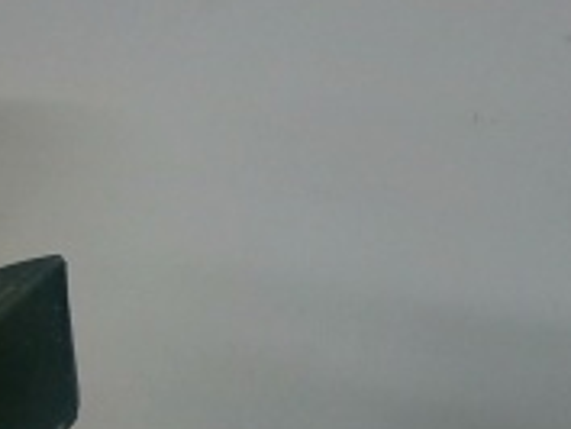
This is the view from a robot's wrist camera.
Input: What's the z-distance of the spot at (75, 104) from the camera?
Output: About 27.0 centimetres
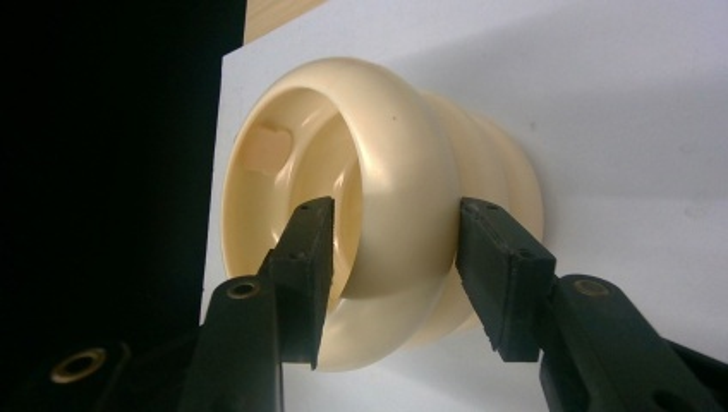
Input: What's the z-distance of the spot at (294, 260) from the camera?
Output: About 7.1 centimetres
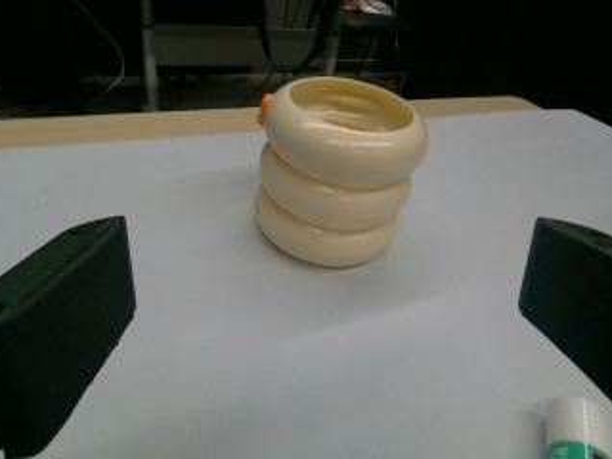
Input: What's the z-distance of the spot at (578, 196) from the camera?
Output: About 41.8 centimetres
